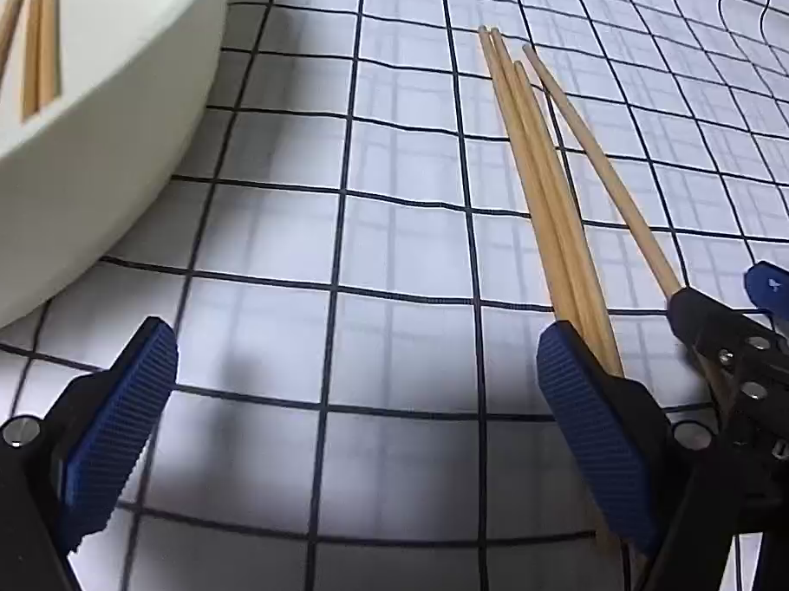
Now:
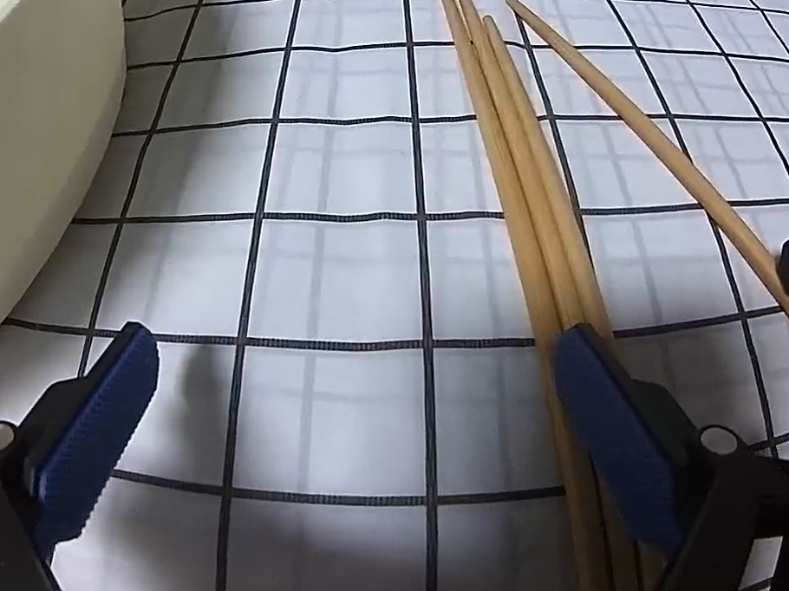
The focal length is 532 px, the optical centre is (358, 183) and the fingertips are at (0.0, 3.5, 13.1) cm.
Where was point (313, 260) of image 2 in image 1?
[388, 232]
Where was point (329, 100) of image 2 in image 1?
[392, 108]
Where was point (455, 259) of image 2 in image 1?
[494, 244]
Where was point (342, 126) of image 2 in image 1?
[404, 131]
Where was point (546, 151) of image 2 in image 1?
[561, 173]
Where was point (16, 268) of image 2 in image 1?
[118, 219]
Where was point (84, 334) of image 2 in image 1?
[183, 275]
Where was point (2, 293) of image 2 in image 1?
[100, 239]
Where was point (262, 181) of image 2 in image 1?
[343, 164]
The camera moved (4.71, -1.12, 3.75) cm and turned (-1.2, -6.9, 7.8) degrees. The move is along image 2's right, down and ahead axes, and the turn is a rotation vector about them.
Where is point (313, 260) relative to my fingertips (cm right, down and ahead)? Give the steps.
Same point in image 1: (388, 232)
Lens distortion: small
With the camera's turn undone = (388, 232) rotated by (1.2, 6.9, -7.8) degrees = (458, 212)
Parallax in x = 458 - 313 = 145 px
Pixels from centre = 458 - 358 = 100 px
Depth = (focal length * move right - pixels from centre * move ahead) / parallax = (532 * 4.71 - 100 * 3.75) / 145 = (2505.72 - 375) / 145 = 2130.72 / 145 = 14.7 cm
Right of the camera = (x - centre x) * depth / focal length = (313 - 358) * 14.7 / 532 = -1.2 cm
Down from the camera = (y - centre y) * depth / focal length = (260 - 183) * 14.7 / 532 = 2.1 cm
Offset = (right, down, depth) - fingertips = (-1.2, 2.1, 14.7) - (0.0, 3.5, 13.1) = (-1.2, -1.4, 1.6) cm
Between the fingers? no
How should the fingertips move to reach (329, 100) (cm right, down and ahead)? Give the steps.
Same point in image 1: (392, 108)
Lens distortion: small
With the camera's turn undone = (392, 108) rotated by (1.2, 6.9, -7.8) degrees = (446, 87)
Parallax in x = 446 - 329 = 117 px
Pixels from centre = 446 - 358 = 88 px
Depth = (focal length * move right - pixels from centre * move ahead) / parallax = (532 * 4.71 - 88 * 3.75) / 117 = (2505.72 - 330) / 117 = 2175.72 / 117 = 18.6 cm
Right of the camera = (x - centre x) * depth / focal length = (329 - 358) * 18.6 / 532 = -1.0 cm
Down from the camera = (y - centre y) * depth / focal length = (100 - 183) * 18.6 / 532 = -2.9 cm
Offset = (right, down, depth) - fingertips = (-1.0, -2.9, 18.6) - (0.0, 3.5, 13.1) = (-1.0, -6.4, 5.5) cm
Between the fingers? no
